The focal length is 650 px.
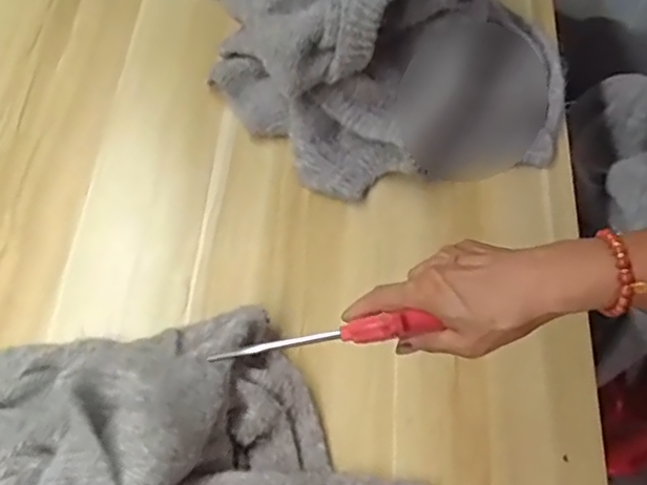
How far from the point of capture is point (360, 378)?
62.5 centimetres

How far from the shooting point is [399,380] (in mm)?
627

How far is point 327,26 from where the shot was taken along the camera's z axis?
0.643 m

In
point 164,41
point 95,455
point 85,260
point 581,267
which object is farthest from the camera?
point 164,41

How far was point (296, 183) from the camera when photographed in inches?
28.71

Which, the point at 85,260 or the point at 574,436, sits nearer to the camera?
the point at 574,436

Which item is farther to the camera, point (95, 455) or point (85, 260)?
point (85, 260)

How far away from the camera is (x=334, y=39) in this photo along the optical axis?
2.125ft

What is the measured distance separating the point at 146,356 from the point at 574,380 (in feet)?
1.292

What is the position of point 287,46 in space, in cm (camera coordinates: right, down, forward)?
(-3.6, -19.4, 64.9)

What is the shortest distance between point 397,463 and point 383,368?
0.089 meters

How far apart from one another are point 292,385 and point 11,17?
2.048 ft

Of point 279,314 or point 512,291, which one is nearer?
point 512,291

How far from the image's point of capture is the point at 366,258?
0.706 metres

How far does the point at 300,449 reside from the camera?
1.923 feet

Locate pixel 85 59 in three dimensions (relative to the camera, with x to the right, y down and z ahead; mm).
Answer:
(-303, -233, 834)

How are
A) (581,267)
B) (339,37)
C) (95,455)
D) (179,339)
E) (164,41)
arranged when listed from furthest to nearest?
1. (164,41)
2. (339,37)
3. (179,339)
4. (95,455)
5. (581,267)

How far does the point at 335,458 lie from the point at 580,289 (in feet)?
0.993

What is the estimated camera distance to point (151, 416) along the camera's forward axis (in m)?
0.478

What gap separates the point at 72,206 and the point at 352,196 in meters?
0.312

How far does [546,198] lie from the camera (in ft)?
2.476

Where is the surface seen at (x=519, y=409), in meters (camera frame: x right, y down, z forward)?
(0.188, 0.161, 0.615)

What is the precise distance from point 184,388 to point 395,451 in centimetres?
22.2
